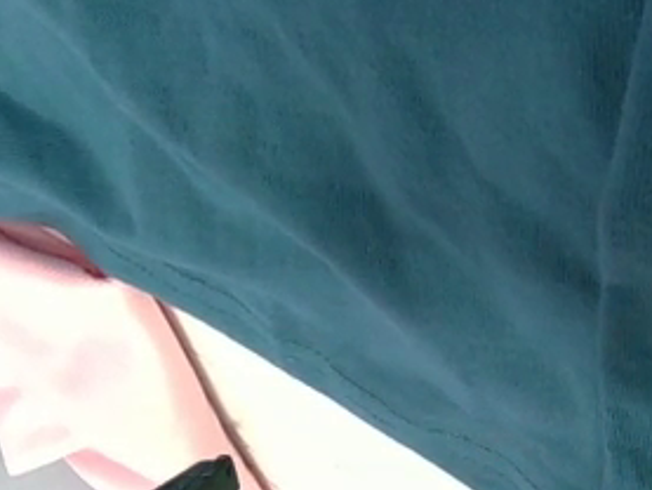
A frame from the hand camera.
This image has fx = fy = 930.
Which is further into the scene, pixel (173, 67) or pixel (631, 347)?
Answer:
pixel (173, 67)
Which is further into the scene, pixel (300, 208) or pixel (304, 55)?
Answer:
pixel (300, 208)
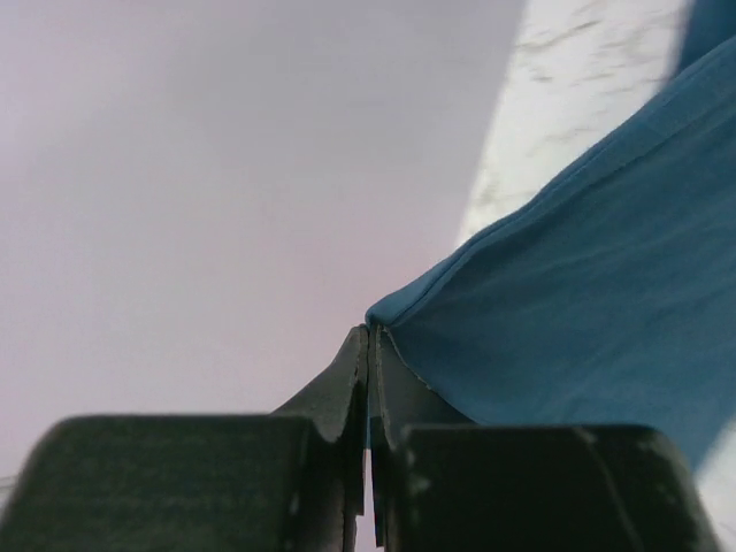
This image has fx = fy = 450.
Which is further into the scene, pixel (472, 216) or pixel (37, 404)?
Answer:
pixel (472, 216)
Which is further into the scene, pixel (243, 110) or pixel (470, 213)?
Answer:
pixel (470, 213)
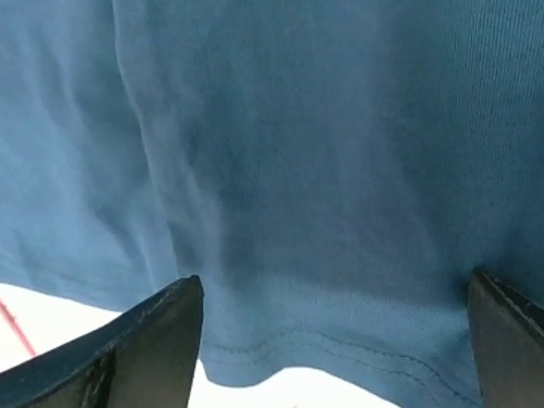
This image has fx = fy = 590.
Which is further into the scene, pixel (138, 322) or pixel (269, 350)?
Answer:
pixel (269, 350)
Which is further into the scene, pixel (145, 81) or pixel (235, 275)?
Answer:
pixel (235, 275)
